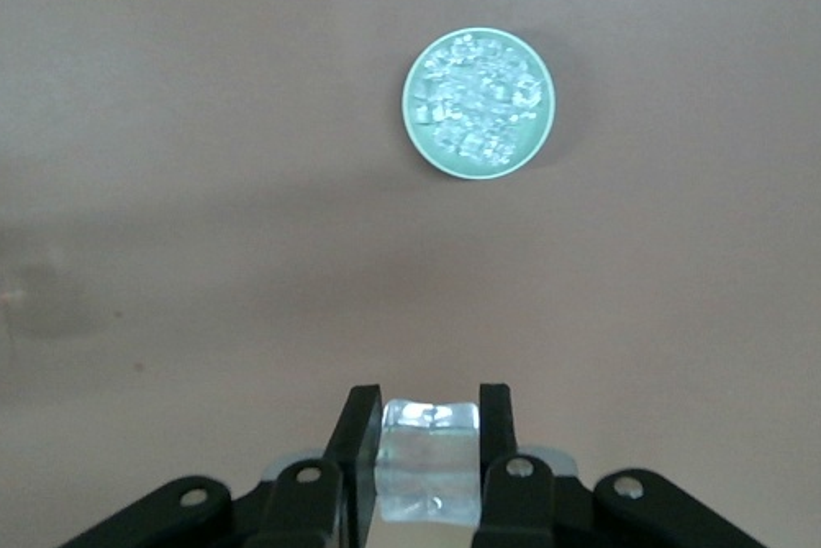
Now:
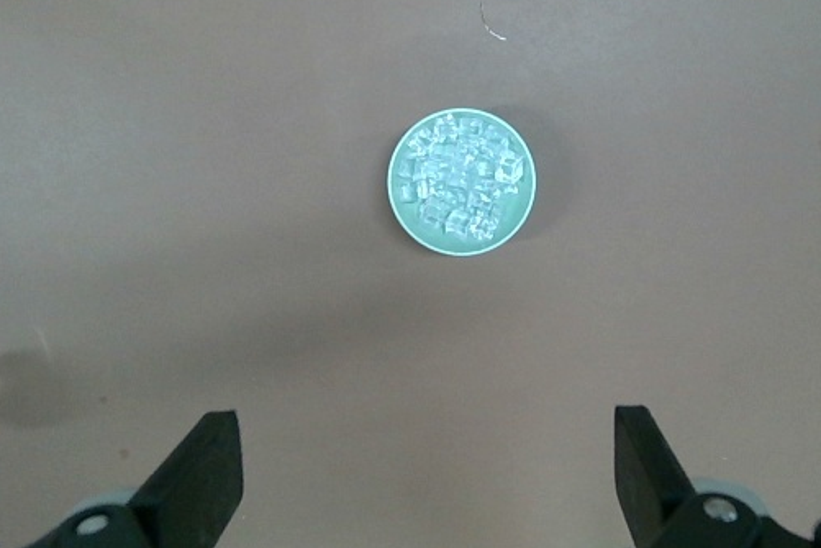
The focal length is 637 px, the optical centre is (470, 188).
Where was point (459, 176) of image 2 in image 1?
[476, 98]
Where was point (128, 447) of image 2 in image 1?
[143, 361]
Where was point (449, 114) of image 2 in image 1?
[468, 33]
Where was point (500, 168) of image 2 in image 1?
[518, 91]
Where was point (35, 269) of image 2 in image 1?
[49, 184]
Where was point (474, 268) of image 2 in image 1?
[487, 195]
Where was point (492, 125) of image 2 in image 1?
[511, 47]
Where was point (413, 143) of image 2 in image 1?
[430, 63]
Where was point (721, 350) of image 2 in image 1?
[733, 284]
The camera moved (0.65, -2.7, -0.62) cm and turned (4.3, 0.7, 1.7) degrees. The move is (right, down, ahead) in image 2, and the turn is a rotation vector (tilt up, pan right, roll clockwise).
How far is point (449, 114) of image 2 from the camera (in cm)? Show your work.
Same point in image 1: (468, 33)
Lens distortion: small
With the camera's turn undone = (468, 33) rotated by (-4.3, -0.7, -1.7) degrees = (456, 83)
Parallax in y = 83 - 114 = -31 px
Pixels from centre = 83 - 188 = -105 px
Depth = (focal length * move down - pixels from centre * move ahead) / parallax = (637 * (-2.7) - (-105) * (-0.62)) / (-31) = (-1719.9 - 65.1) / (-31) = -1785 / (-31) = 57.6 cm
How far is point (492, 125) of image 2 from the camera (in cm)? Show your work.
Same point in image 1: (511, 47)
Lens distortion: small
With the camera's turn undone = (511, 47) rotated by (-4.3, -0.7, -1.7) degrees = (499, 95)
Parallax in y = 95 - 125 = -30 px
Pixels from centre = 95 - 188 = -93 px
Depth = (focal length * move down - pixels from centre * move ahead) / parallax = (637 * (-2.7) - (-93) * (-0.62)) / (-30) = (-1719.9 - 57.66) / (-30) = -1777.56 / (-30) = 59.3 cm
